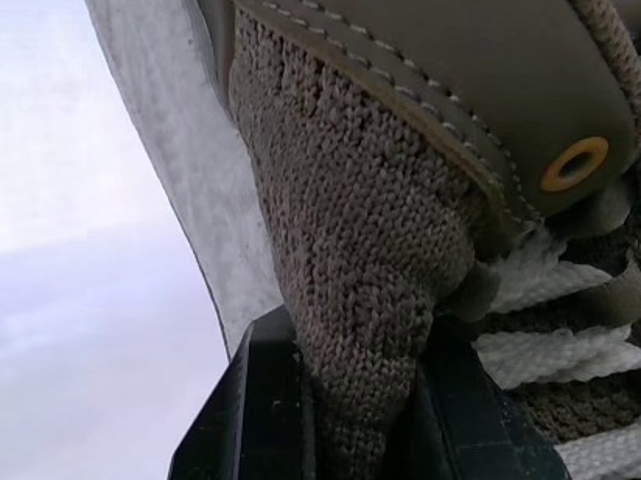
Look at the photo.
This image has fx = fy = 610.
Point 325,401 is at a depth of 70mm.
The camera's distance to point 268,45 comes out to 72mm.
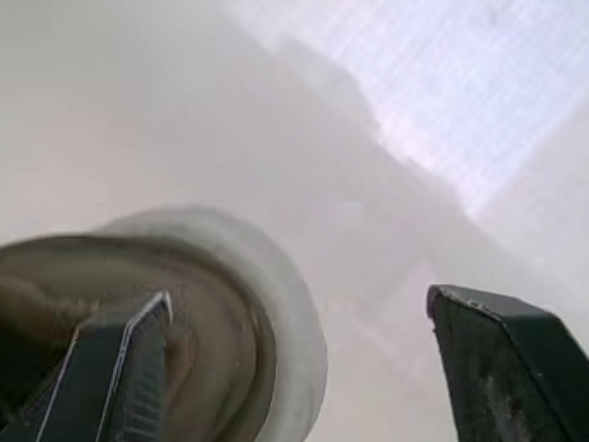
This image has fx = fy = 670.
Point 358,155 is at a depth of 647mm.
The camera's distance to point 249,113 comes out to 632mm.
